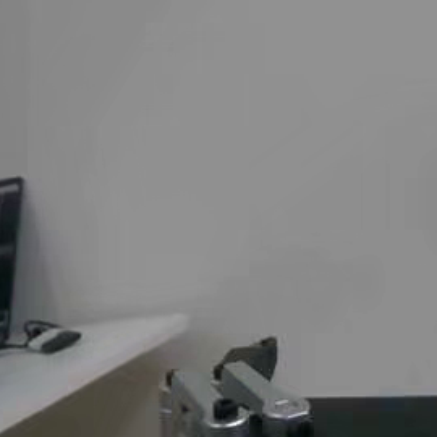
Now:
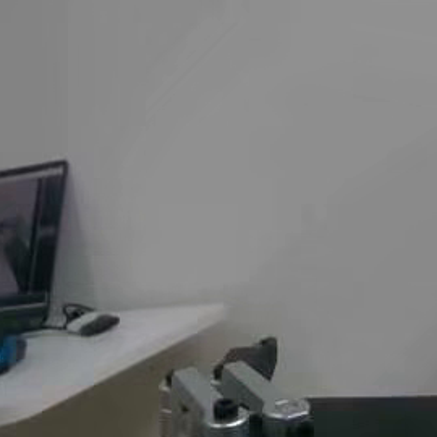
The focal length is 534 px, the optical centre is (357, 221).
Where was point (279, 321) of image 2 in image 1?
[243, 328]
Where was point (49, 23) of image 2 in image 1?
out of view
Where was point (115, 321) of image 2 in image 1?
[77, 337]
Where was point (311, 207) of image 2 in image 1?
[270, 216]
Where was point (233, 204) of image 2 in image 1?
[193, 215]
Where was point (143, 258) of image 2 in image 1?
[104, 272]
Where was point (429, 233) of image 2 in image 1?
[386, 237]
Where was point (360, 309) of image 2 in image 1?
[322, 313]
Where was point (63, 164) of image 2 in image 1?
[19, 181]
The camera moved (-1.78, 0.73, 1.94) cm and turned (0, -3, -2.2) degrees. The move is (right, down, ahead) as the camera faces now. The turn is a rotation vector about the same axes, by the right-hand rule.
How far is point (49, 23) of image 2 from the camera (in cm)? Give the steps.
Match in image 1: out of view, so can't triangulate
Depth by eye ≈ 78.5 cm
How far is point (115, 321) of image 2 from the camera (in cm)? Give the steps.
Match in image 1: (77, 337)
Lens distortion: small
Without the rotation = (77, 337) rotated by (0, 3, 2.2) degrees = (108, 324)
Shift in x = 108 − 115 = -7 px, too small to triangulate
Depth by eye ≈ 62.3 cm
